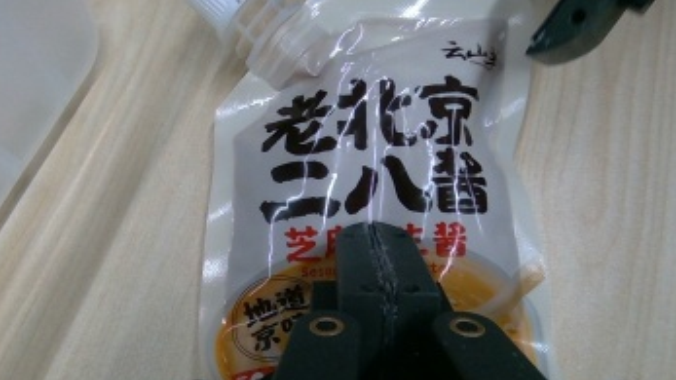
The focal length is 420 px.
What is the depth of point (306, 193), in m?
0.107
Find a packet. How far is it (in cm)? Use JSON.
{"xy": [376, 141], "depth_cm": 10.8}
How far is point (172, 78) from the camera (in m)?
0.134
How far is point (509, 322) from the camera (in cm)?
10.7
